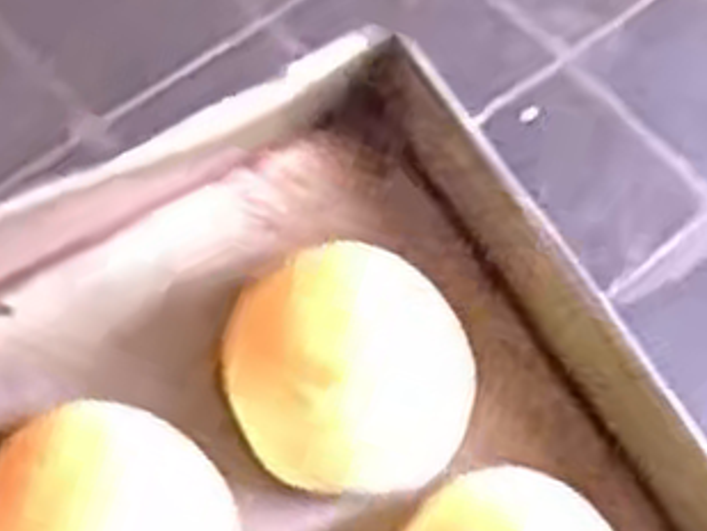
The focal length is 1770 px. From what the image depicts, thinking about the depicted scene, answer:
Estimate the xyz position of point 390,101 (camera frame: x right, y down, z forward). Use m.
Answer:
(0.015, -0.068, 0.734)

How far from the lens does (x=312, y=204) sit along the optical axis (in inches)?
30.16

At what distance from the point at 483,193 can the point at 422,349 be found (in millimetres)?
75

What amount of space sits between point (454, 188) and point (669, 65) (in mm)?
1057

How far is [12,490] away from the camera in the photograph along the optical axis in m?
0.654

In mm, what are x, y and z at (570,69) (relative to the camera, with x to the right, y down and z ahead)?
(211, -190, 1713)

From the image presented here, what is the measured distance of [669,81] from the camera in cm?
172.8

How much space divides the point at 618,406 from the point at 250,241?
0.171 meters

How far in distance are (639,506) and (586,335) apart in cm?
7.6

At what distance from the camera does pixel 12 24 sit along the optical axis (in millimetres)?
1677

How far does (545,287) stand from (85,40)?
3.411 ft

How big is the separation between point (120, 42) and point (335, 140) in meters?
0.977

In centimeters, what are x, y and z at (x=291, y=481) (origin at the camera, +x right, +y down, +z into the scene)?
(-2.5, 8.6, 70.5)

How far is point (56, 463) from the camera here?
2.158ft

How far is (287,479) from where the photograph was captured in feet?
2.306

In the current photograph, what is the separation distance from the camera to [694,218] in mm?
1663

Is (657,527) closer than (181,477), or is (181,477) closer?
(181,477)

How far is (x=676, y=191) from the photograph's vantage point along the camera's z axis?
1.671m

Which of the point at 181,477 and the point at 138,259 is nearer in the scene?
the point at 181,477

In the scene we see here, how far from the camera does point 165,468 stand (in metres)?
0.666
